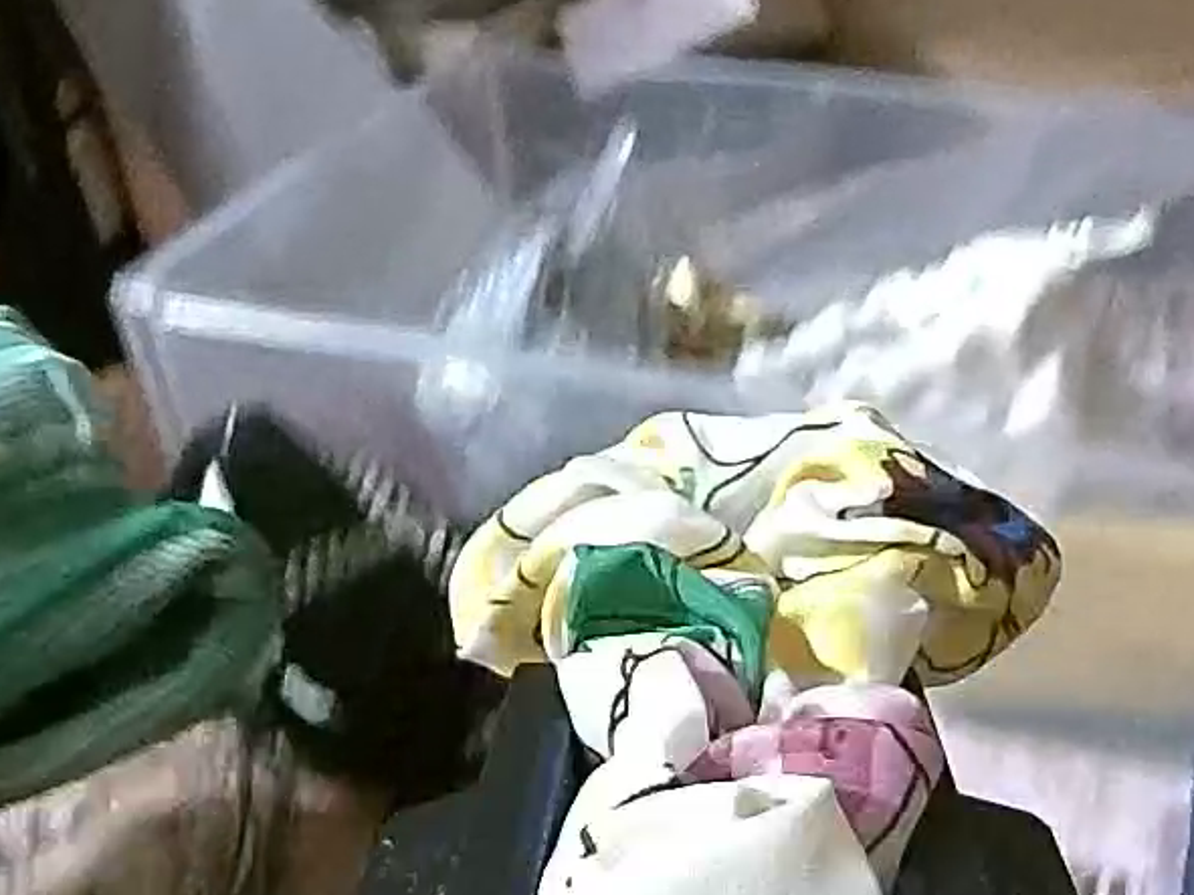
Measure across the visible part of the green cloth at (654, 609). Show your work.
Actual size ≈ 1.9 cm
Edge pixels: (569, 589), (767, 637)
Apparent size = √((767 - 569)² + (637 - 589)²) = 204 px
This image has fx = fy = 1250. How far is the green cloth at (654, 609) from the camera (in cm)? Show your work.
Distance = focal length × actual size / apparent size = 1250 × 1.9 / 204 = 11.6 cm
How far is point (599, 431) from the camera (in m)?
0.23
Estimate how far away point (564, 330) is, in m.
0.29
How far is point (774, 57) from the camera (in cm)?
42.8
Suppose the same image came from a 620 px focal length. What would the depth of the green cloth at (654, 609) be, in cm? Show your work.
Distance = focal length × actual size / apparent size = 620 × 1.9 / 204 = 5.8 cm
